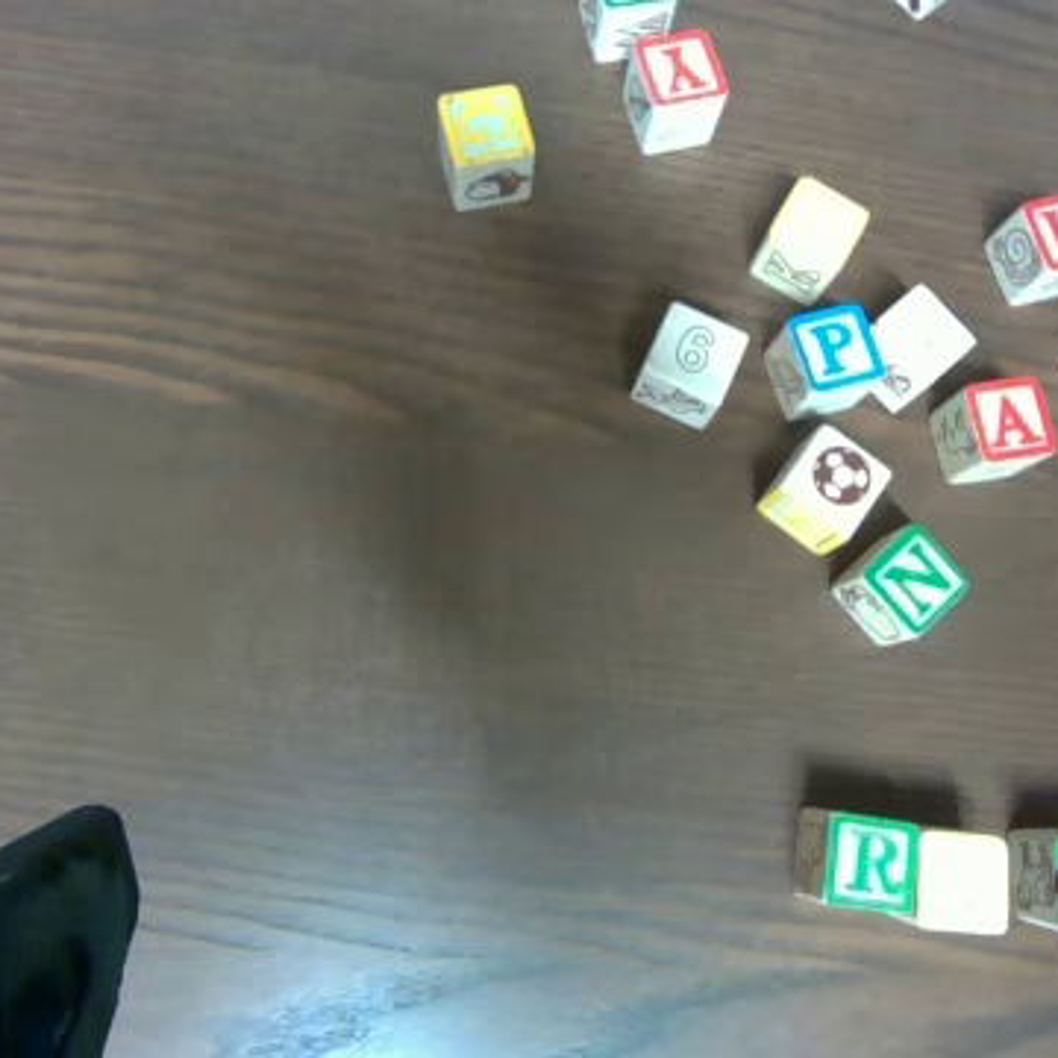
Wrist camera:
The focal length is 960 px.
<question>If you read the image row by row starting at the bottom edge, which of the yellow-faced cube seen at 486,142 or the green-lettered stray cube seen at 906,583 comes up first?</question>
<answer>The green-lettered stray cube.</answer>
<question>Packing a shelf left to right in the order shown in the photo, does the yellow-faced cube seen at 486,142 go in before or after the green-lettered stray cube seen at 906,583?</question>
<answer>Before.</answer>
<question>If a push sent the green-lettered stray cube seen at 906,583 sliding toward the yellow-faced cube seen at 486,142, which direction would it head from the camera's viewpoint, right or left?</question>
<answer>Left.</answer>
